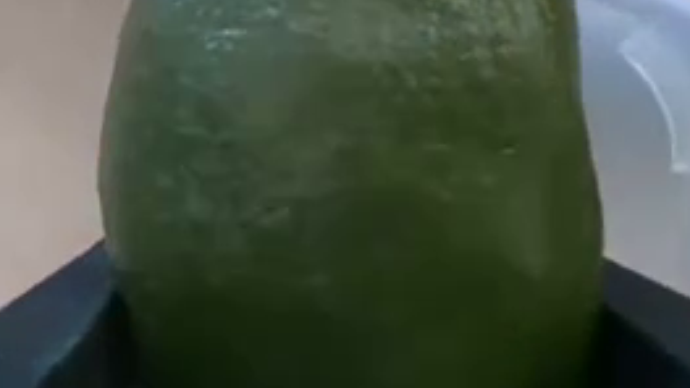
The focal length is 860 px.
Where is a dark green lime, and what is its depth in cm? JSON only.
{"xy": [355, 166], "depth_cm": 7.3}
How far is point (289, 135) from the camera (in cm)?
7.4
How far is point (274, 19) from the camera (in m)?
0.08
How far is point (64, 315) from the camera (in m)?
0.08
